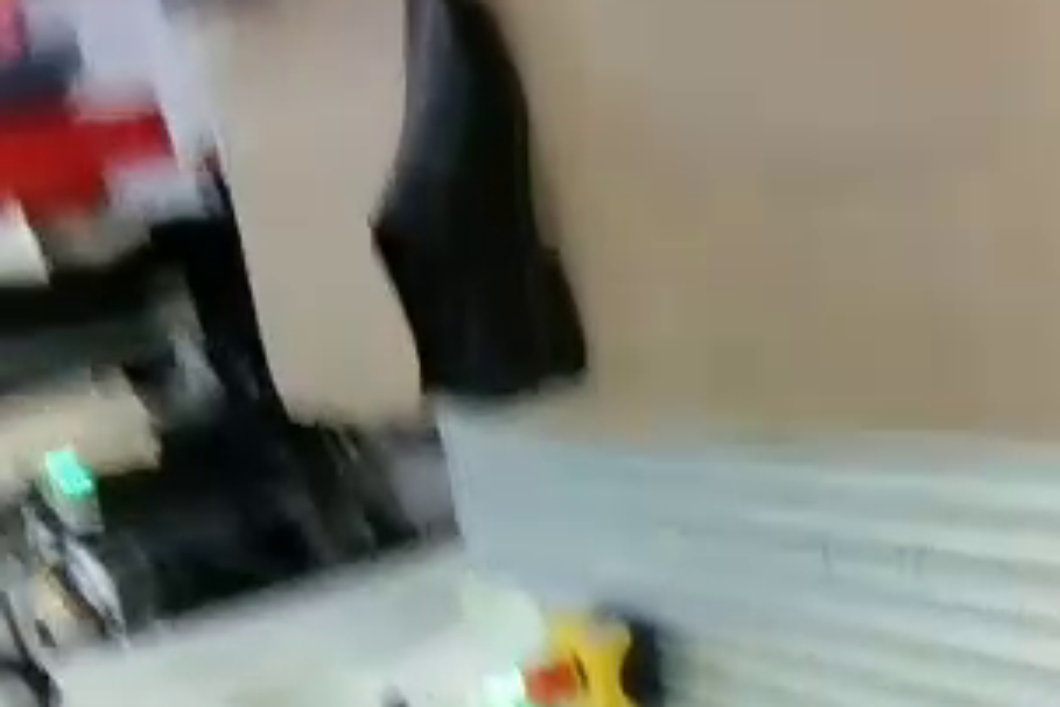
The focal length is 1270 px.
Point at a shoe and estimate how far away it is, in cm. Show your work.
Pixel: (477, 281)
Edge pixels: (380, 207), (530, 170)
Size in the image = sqrt((530 - 380)^2 + (207 - 170)^2) = 154 px
True size ≈ 9.0 cm
Distance from the camera = focal length * true size / size in the image = 1270 * 9.0 / 154 = 74.2 cm
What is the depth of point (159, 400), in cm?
244.7
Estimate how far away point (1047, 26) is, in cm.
42.8
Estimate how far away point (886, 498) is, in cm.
75.0
